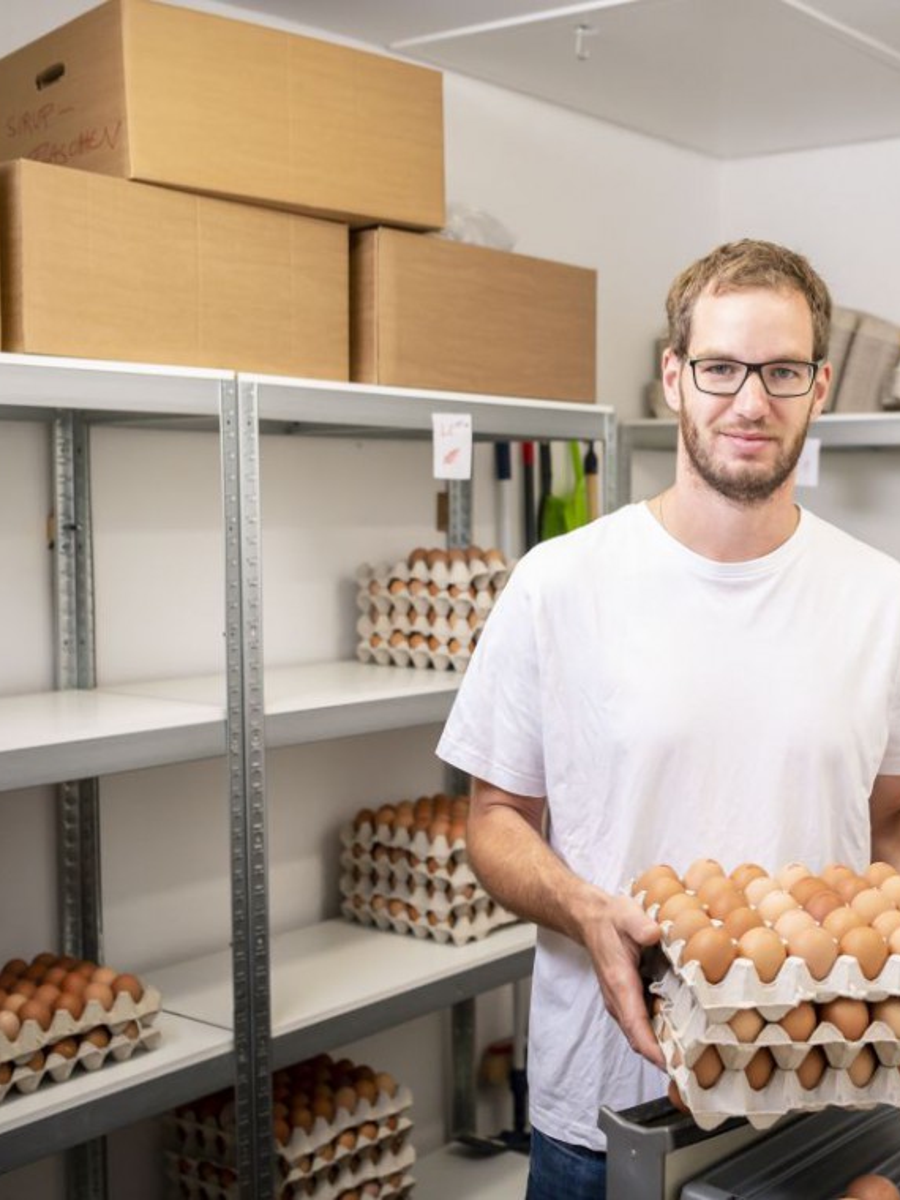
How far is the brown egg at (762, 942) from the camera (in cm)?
132.4
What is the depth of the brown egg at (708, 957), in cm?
131.9
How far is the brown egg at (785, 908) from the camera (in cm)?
143.9
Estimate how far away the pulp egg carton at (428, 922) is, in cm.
322.5
